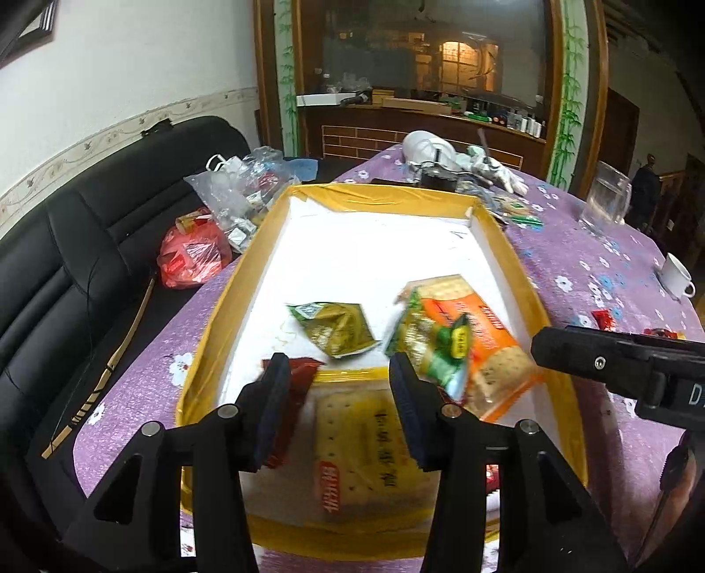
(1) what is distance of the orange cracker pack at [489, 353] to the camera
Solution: Approximately 0.157 m.
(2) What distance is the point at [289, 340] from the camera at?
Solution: Maybe 0.199 m.
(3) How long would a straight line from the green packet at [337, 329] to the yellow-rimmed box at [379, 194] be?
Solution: My estimate is 0.196 m.
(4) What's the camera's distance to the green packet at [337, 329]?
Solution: Somewhere near 0.166 m.
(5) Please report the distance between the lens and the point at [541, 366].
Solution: It's roughly 0.093 m from the lens.
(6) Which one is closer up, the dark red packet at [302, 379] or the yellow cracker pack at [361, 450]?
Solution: That's the yellow cracker pack.
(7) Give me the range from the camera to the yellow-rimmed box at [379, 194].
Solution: Depth: 0.300 m.
